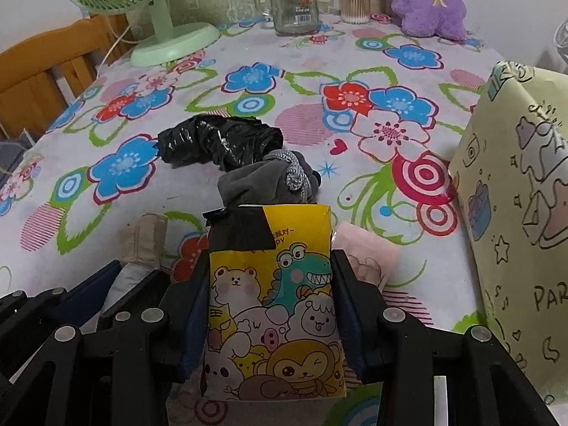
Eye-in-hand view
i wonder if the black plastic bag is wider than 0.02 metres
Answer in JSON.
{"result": true}
